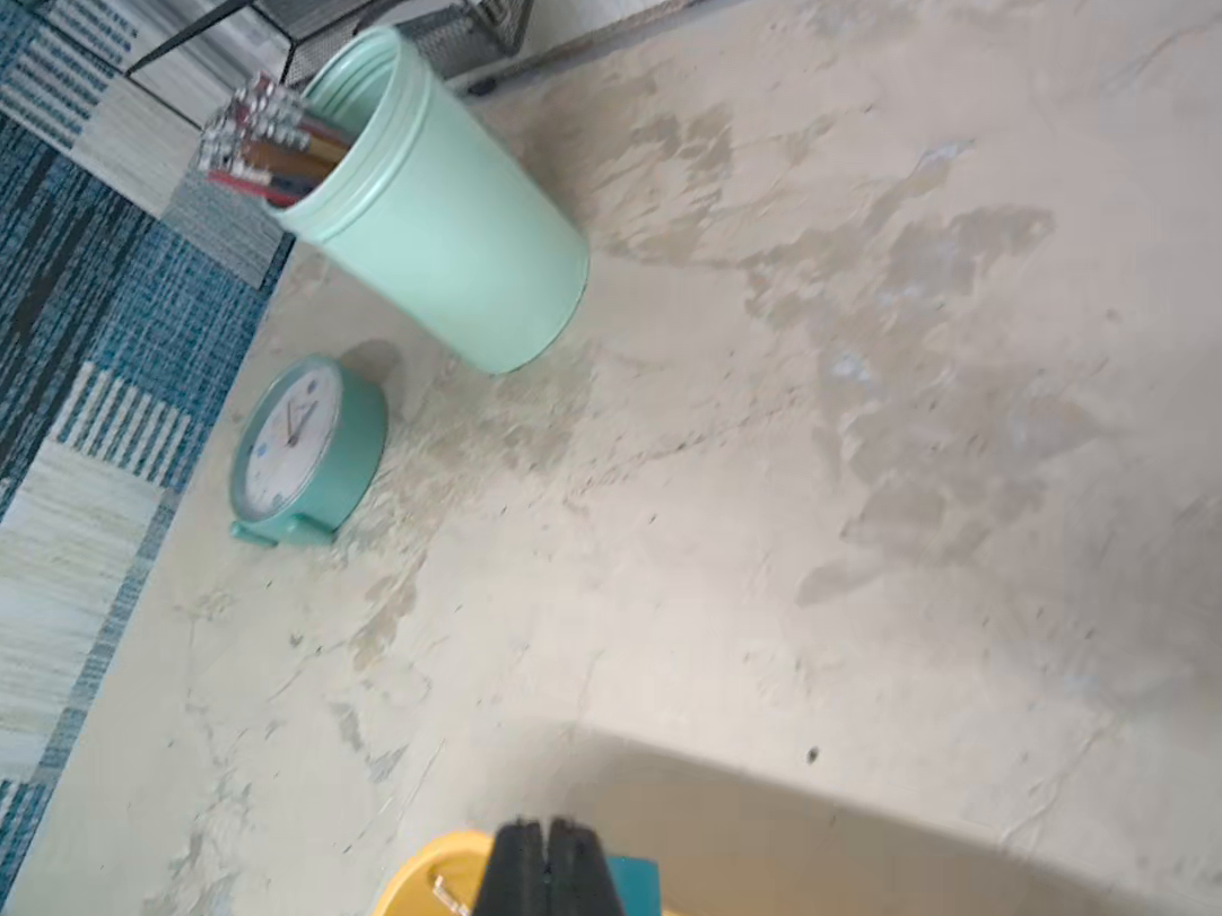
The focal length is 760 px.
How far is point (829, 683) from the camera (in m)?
0.283
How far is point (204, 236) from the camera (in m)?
0.753
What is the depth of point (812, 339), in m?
0.346
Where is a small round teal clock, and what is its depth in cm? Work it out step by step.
Pixel: (313, 442)
Opposite edges: (271, 545), (344, 368)
Size in pixels = sqrt((344 - 271)**2 + (545 - 368)**2) = 191 px
True size ~ 12.0 cm
Depth = focal length * true size / size in pixels = 760 * 12.0 / 191 = 47.7 cm
